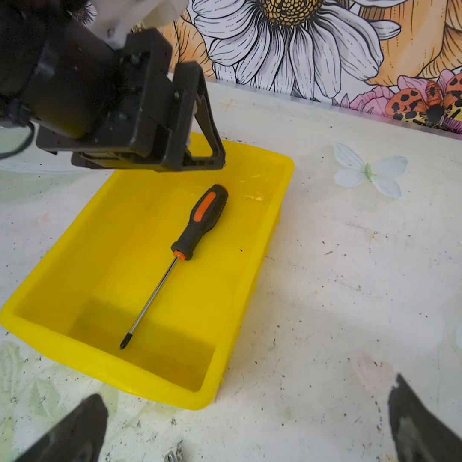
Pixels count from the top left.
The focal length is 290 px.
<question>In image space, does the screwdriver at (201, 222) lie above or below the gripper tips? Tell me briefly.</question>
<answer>In the image, the screwdriver at (201, 222) is above the gripper tips.</answer>
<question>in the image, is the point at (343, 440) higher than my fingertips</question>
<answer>No.</answer>
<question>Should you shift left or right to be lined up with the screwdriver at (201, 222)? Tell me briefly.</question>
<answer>I'm going with left.</answer>
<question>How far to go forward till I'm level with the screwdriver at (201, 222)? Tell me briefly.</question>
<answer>23.3 cm forward.</answer>
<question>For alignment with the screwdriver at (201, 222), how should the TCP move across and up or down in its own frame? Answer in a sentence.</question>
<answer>It's 4.9 cm left and 3.8 cm down in the gripper's frame.</answer>
